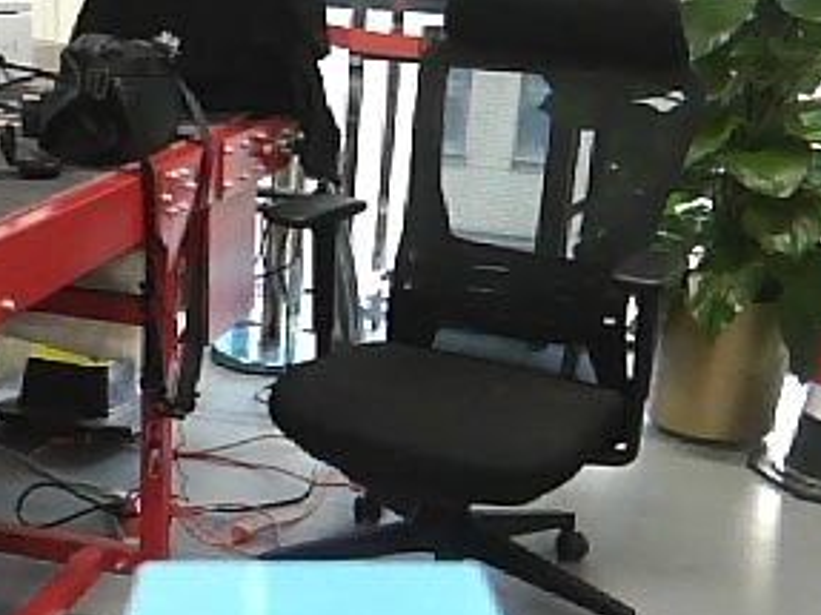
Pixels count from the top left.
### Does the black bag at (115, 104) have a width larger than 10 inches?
No.

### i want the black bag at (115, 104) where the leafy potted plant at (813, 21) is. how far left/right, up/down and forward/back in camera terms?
Right 47.6 inches / up 12.7 inches / forward 31.7 inches.

